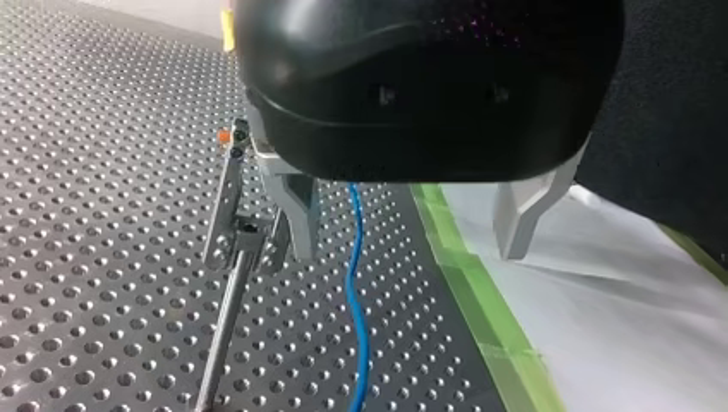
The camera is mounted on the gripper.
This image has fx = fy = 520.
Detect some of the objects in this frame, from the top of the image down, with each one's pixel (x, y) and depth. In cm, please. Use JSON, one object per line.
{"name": "green tape", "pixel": [684, 241], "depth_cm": 72.0}
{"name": "white paper sheet", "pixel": [620, 318], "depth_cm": 49.4}
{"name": "green tape", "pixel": [519, 373], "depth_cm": 38.1}

